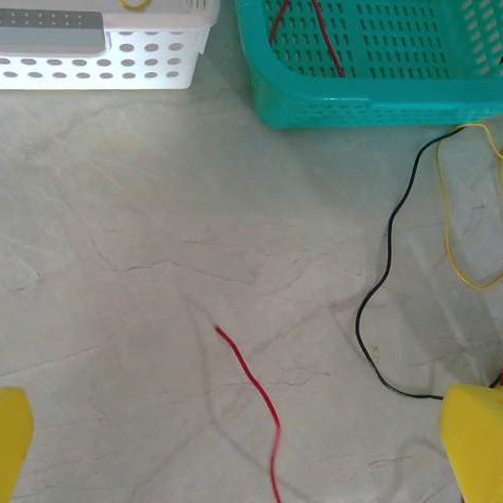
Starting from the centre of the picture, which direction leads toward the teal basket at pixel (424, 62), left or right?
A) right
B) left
A
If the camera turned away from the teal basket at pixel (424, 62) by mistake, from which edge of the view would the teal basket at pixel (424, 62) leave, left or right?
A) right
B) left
A
